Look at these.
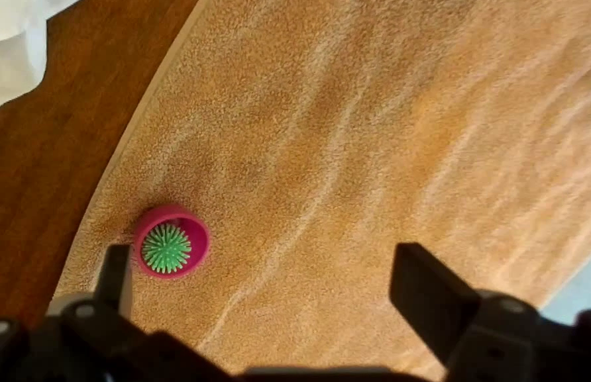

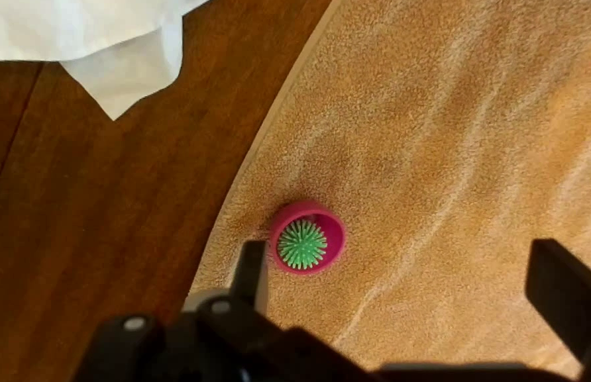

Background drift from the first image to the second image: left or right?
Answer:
Right.
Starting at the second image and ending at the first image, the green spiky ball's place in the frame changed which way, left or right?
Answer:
Left.
